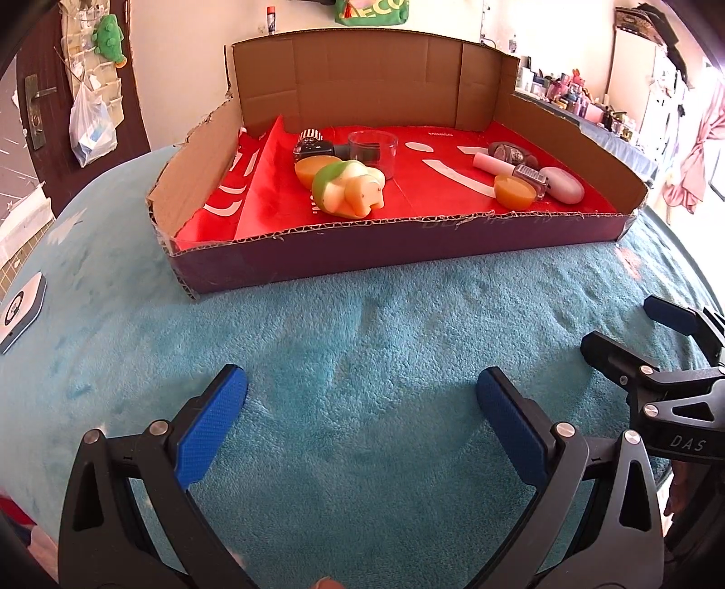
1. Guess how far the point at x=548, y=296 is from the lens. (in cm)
13.9
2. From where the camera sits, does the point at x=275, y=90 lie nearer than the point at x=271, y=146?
Nope
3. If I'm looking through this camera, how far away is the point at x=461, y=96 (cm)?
29.3
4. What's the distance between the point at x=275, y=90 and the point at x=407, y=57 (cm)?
16.3
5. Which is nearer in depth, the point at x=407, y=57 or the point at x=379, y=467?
point at x=379, y=467
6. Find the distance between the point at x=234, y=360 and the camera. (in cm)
11.2
